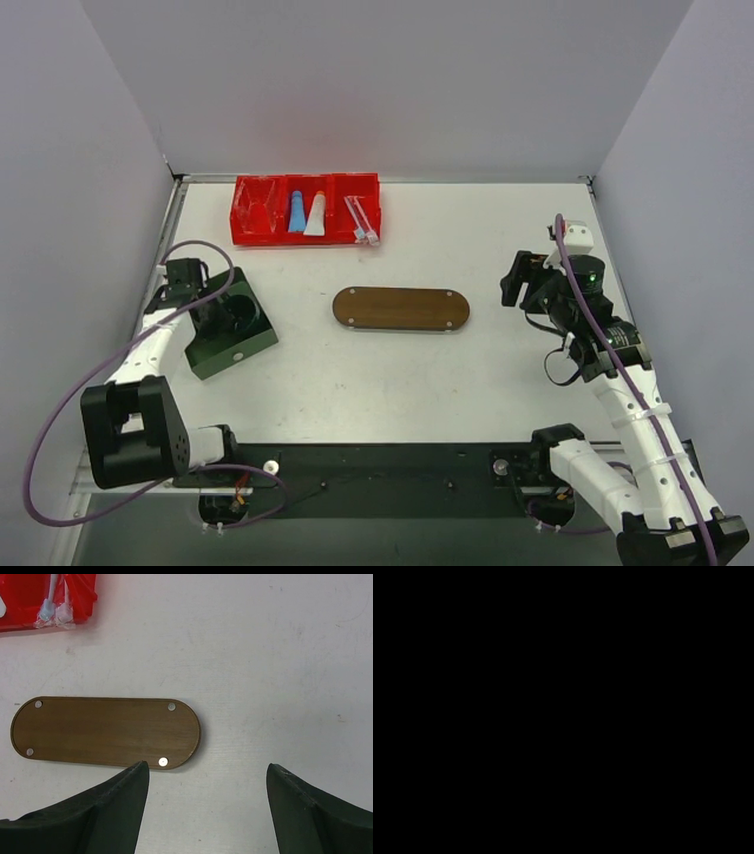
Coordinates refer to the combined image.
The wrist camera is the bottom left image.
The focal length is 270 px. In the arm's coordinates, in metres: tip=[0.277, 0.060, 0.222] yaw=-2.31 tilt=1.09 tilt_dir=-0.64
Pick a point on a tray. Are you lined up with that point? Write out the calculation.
Tray: pixel (106, 732)
Going straight down, the gripper lands at: (238, 782)
Gap right in the picture ≈ -0.190 m
Gap up in the picture ≈ 0.070 m
Picture right, in the arm's axes = (cos(yaw), sin(yaw)) = (cos(-2.31), sin(-2.31)) = (-0.674, -0.739)
Picture up, in the arm's axes = (-sin(yaw), cos(yaw)) = (0.739, -0.674)
Move = gap right × picture right + gap up × picture up = -0.190 × (-0.674, -0.739) + 0.070 × (0.739, -0.674) = (0.180, 0.093) m
New position = tip + move = (0.277, 0.060) + (0.180, 0.093) = (0.457, 0.153) m
Length of the move = √(0.180² + 0.093²) = 0.203 m
Lined up (within 0.02 m)? 0.203 ≥ 0.02, so no
